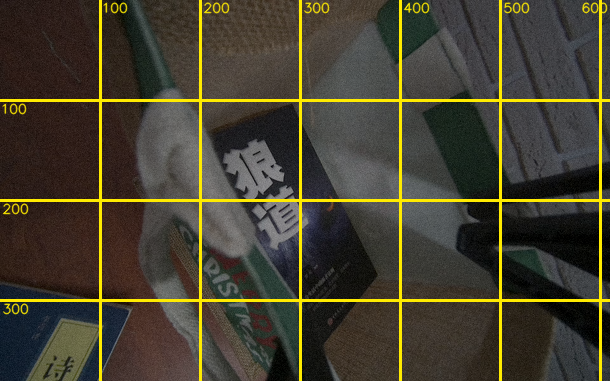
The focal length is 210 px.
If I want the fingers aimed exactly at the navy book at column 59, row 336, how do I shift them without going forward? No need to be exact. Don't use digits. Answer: Left: twenty centimetres; down: nine centimetres
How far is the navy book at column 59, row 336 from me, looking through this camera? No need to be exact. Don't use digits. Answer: Eighteen centimetres
